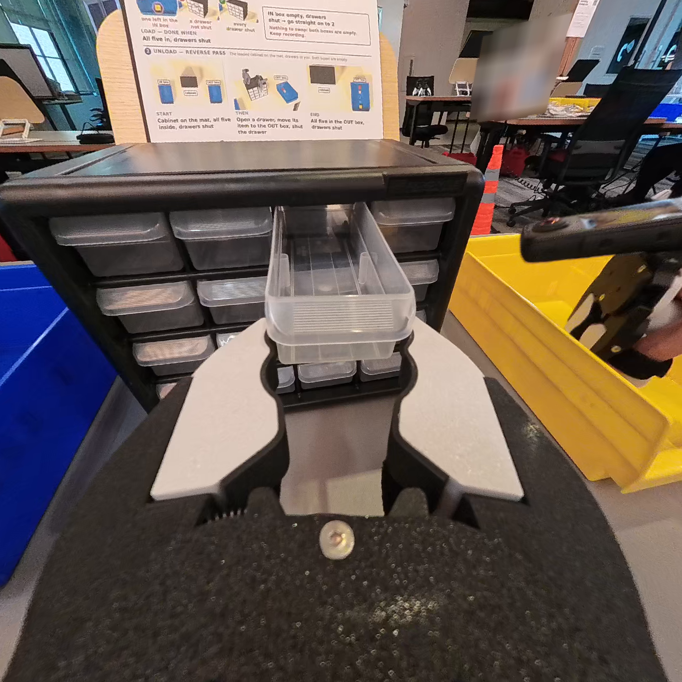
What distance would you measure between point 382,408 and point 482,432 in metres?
0.23

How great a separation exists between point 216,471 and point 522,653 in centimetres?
5.9

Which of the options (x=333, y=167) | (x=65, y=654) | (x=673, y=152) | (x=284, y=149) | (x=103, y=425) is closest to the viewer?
(x=65, y=654)

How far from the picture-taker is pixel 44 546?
207mm

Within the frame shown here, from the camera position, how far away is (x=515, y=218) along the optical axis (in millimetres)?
2691

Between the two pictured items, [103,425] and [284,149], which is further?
[103,425]

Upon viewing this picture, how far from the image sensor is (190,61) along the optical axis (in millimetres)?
324

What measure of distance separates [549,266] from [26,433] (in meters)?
0.60

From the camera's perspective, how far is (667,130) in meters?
2.23

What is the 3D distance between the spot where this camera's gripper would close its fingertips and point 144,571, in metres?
0.11

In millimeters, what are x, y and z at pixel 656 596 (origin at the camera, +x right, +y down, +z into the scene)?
(209, 169, 189)

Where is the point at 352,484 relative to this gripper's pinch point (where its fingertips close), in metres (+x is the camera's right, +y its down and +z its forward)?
(0.011, 0.131, 0.099)

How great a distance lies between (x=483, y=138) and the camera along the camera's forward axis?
3904 millimetres

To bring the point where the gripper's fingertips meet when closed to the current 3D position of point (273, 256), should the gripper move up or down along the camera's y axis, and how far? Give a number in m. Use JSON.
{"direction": "up", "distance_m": 0.027}

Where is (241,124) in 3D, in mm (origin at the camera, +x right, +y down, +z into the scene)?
(-119, -258, 341)

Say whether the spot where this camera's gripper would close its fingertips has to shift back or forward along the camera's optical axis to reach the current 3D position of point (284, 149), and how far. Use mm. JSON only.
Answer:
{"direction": "forward", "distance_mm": 80}

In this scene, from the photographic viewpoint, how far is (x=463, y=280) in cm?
37.4

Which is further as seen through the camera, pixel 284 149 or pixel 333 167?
pixel 284 149

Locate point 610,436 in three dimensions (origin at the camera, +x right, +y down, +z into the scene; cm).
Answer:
(20.2, 7.1, 21.4)

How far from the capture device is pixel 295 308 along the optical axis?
0.329 ft

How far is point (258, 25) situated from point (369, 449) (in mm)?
484

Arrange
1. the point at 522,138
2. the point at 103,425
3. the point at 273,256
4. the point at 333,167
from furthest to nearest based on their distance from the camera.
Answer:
the point at 522,138, the point at 103,425, the point at 333,167, the point at 273,256

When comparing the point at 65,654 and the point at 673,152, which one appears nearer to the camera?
the point at 65,654

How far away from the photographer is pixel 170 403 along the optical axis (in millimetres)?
81

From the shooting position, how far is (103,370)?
0.990ft

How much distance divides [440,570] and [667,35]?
807.6 centimetres

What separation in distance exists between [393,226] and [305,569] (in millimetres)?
182
